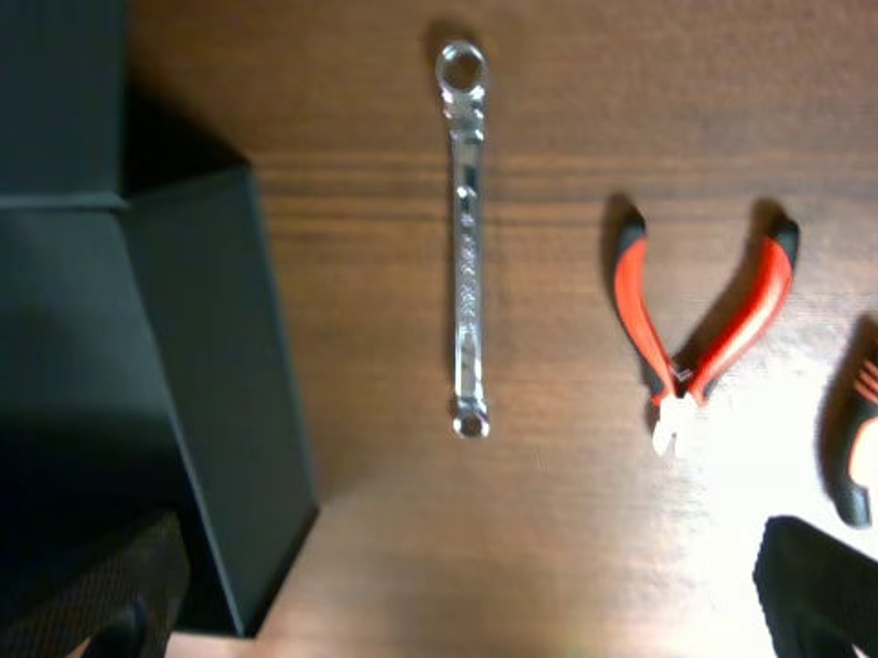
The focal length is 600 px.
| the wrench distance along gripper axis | 163 mm |
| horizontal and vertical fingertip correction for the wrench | left 2 mm and up 4 mm |
